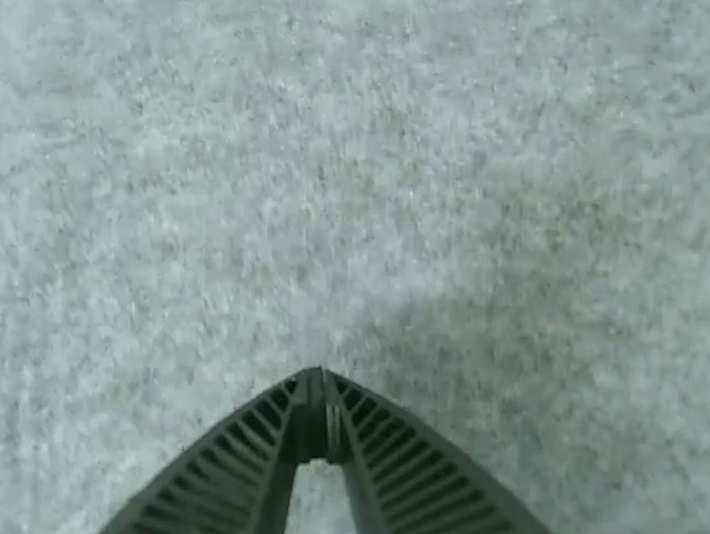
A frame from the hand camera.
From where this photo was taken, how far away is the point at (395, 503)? Roughly 8.9 centimetres
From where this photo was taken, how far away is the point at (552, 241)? Roughly 19.3 centimetres
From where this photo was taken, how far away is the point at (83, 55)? Roughly 24.7 centimetres
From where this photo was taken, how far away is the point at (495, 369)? Roughly 17.7 centimetres
